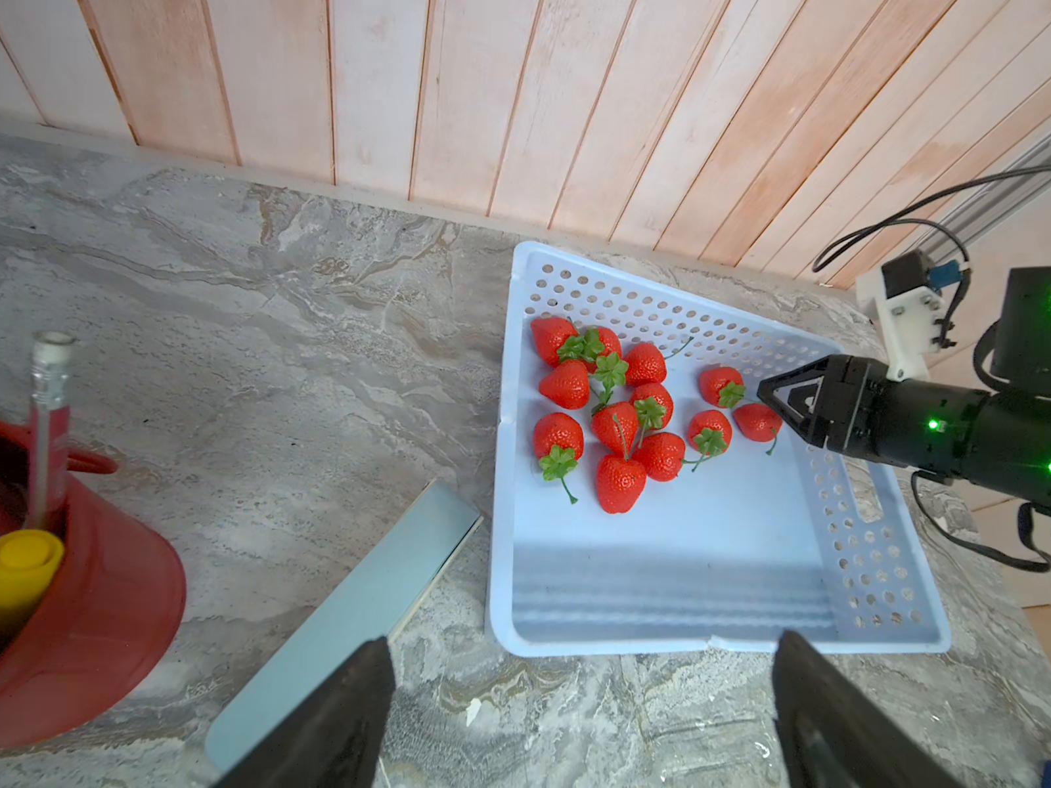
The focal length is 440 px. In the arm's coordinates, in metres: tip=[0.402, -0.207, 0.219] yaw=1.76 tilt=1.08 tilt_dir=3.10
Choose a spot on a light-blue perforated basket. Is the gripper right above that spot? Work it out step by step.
Light-blue perforated basket: pixel (502, 478)
Spot straight below the gripper: (444, 682)
Error right in the picture ~ 0.004 m
Error up in the picture ~ 0.086 m
Picture right, in the arm's axes = (cos(yaw), sin(yaw)) = (cos(1.76), sin(1.76)) = (-0.188, 0.982)
Picture up, in the arm's axes = (-sin(yaw), cos(yaw)) = (-0.982, -0.188)
Move = error right * picture right + error up * picture up = 0.004 * (-0.188, 0.982) + 0.086 * (-0.982, -0.188) = (-0.085, -0.012) m
New position = tip + move = (0.402, -0.207) + (-0.085, -0.012) = (0.317, -0.219) m
Length of the move = sqrt((-0.085)**2 + (-0.012)**2) = 0.086 m
Lined up (within 0.02 m)? 0.086 >= 0.02, so no
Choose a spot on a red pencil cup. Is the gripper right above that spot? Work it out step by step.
Red pencil cup: pixel (98, 612)
Spot straight below the gripper: (444, 682)
Error right in the picture ~ -0.133 m
Error up in the picture ~ 0.017 m
Picture right, in the arm's axes = (cos(yaw), sin(yaw)) = (cos(1.76), sin(1.76)) = (-0.188, 0.982)
Picture up, in the arm's axes = (-sin(yaw), cos(yaw)) = (-0.982, -0.188)
Move = error right * picture right + error up * picture up = -0.133 * (-0.188, 0.982) + 0.017 * (-0.982, -0.188) = (0.008, -0.134) m
New position = tip + move = (0.402, -0.207) + (0.008, -0.134) = (0.410, -0.341) m
Length of the move = sqrt(0.008**2 + (-0.134)**2) = 0.134 m
Lined up (within 0.02 m)? 0.134 >= 0.02, so no
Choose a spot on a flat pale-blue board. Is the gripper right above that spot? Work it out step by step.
Flat pale-blue board: pixel (358, 601)
Spot straight below the gripper: (444, 682)
Error right in the picture ~ -0.052 m
Error up in the picture ~ 0.029 m
Picture right, in the arm's axes = (cos(yaw), sin(yaw)) = (cos(1.76), sin(1.76)) = (-0.188, 0.982)
Picture up, in the arm's axes = (-sin(yaw), cos(yaw)) = (-0.982, -0.188)
Move = error right * picture right + error up * picture up = -0.052 * (-0.188, 0.982) + 0.029 * (-0.982, -0.188) = (-0.019, -0.057) m
New position = tip + move = (0.402, -0.207) + (-0.019, -0.057) = (0.383, -0.264) m
Length of the move = sqrt((-0.019)**2 + (-0.057)**2) = 0.060 m
Lined up (within 0.02 m)? 0.060 >= 0.02, so no
